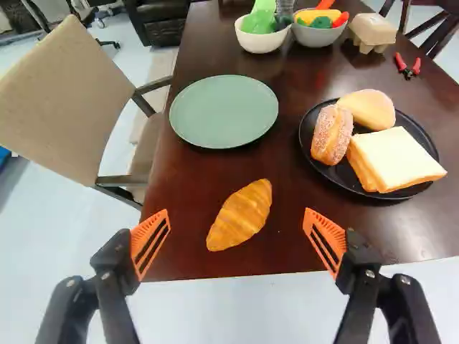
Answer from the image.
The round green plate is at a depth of 413mm.
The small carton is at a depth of 472mm.
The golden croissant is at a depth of 247mm.
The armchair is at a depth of 452mm.
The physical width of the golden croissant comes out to 67mm.
